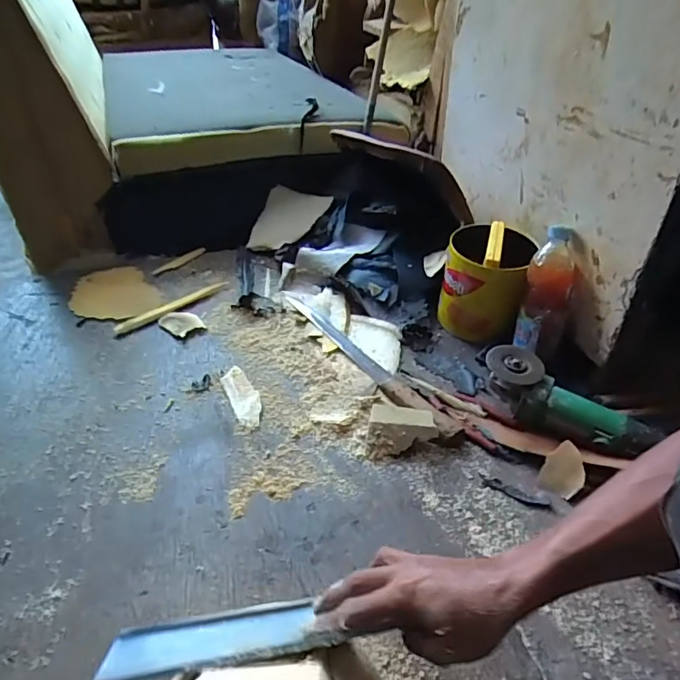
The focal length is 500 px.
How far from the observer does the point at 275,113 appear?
1175 millimetres

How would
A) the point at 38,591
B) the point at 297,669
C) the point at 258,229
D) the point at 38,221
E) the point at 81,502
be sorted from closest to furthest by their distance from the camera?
the point at 297,669 → the point at 38,591 → the point at 81,502 → the point at 38,221 → the point at 258,229

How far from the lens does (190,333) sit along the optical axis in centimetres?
89.3

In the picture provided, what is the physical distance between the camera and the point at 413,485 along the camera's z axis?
65.9 cm

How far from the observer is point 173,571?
0.570 m

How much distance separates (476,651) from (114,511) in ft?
1.515

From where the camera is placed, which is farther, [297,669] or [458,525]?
[458,525]

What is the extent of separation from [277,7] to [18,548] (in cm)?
202.4

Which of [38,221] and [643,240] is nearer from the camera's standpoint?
[643,240]

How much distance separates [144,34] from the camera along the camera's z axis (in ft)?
6.775

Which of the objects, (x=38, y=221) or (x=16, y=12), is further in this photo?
(x=38, y=221)

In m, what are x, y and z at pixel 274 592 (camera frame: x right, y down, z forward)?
(-0.073, 0.278, 0.551)

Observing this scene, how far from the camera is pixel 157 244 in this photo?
114.8cm

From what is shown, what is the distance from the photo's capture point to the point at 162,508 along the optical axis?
2.058ft

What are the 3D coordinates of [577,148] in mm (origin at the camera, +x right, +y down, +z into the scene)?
(348, -281, 732)

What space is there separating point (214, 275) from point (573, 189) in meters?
0.673

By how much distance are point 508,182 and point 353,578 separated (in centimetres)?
74.1

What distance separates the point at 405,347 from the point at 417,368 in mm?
54

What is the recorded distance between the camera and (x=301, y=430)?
72.6 centimetres

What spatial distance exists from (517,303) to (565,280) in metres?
0.080

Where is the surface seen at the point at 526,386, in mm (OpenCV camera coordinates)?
(261, 64, 700)

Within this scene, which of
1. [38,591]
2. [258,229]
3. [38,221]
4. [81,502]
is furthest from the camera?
[258,229]

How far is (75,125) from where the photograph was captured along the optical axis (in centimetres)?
96.7
